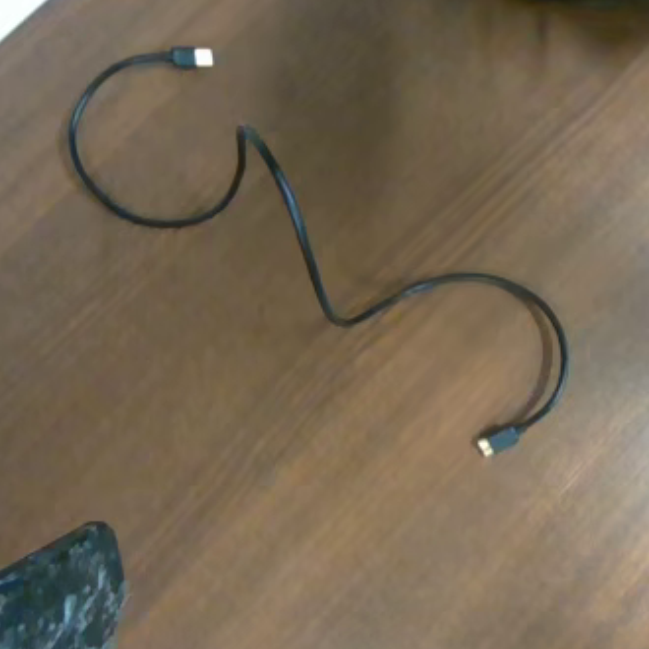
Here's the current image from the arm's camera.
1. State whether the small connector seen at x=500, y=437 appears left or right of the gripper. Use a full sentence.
For alignment with the small connector seen at x=500, y=437, the direction of travel is right.
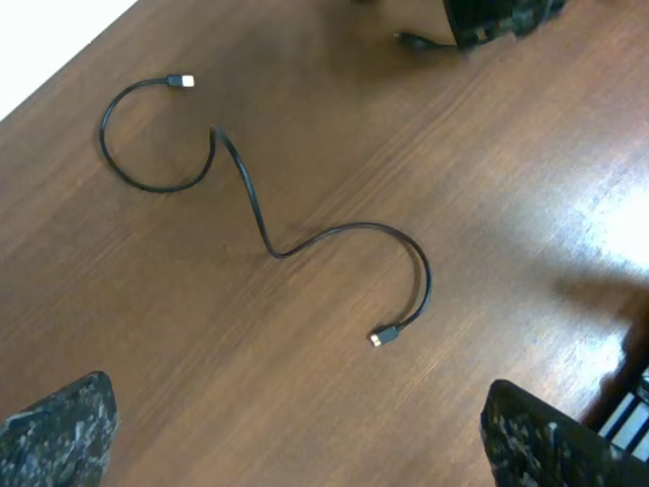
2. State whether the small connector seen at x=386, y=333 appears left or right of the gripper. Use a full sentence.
For alignment with the small connector seen at x=386, y=333, the direction of travel is right.
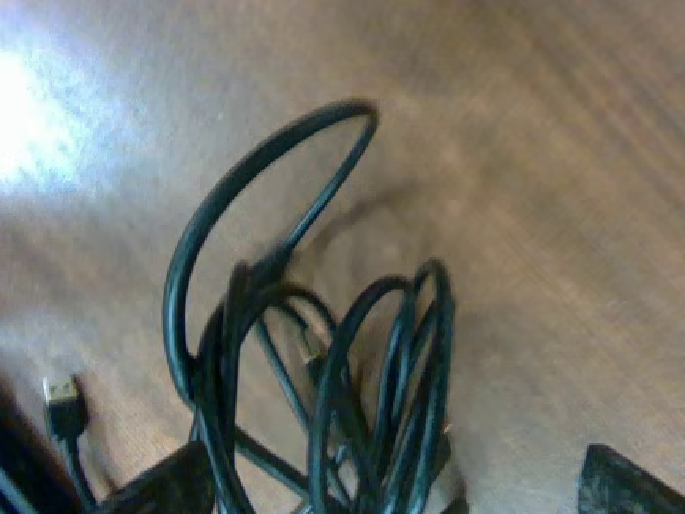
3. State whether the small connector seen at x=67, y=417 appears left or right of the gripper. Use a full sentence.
For alignment with the small connector seen at x=67, y=417, the direction of travel is left.
